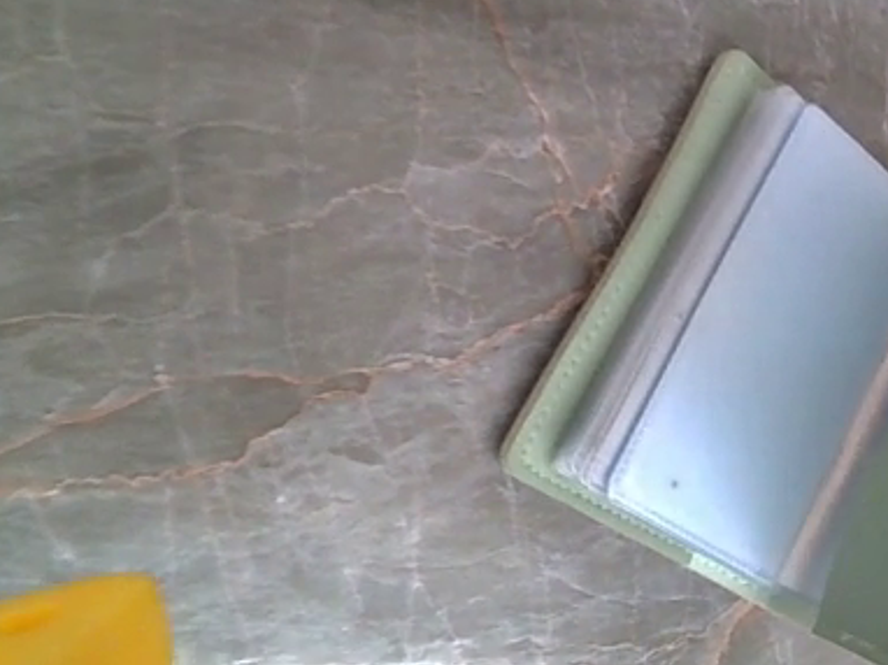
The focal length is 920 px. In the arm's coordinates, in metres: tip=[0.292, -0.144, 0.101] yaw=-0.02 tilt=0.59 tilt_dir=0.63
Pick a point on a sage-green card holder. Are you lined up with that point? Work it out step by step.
Sage-green card holder: pixel (826, 401)
Going straight down, the gripper lands at: (342, 420)
Error right in the picture ≈ 0.109 m
Error up in the picture ≈ -0.007 m (measured in the arm's xy plane; from this camera angle, the point appears above the landing spot)
Picture right, in the arm's axes = (cos(yaw), sin(yaw)) = (cos(-0.02), sin(-0.02)) = (1.000, -0.020)
Picture up, in the arm's axes = (-sin(yaw), cos(yaw)) = (0.020, 1.000)
Move = error right × picture right + error up × picture up = 0.109 × (1.000, -0.020) + (-0.007) × (0.020, 1.000) = (0.109, -0.009) m
New position = tip + move = (0.292, -0.144) + (0.109, -0.009) = (0.401, -0.153) m
Distance to move = √(0.109² + (-0.009)²) = 0.109 m
Lined up (within 0.02 m)? 0.109 ≥ 0.02, so no
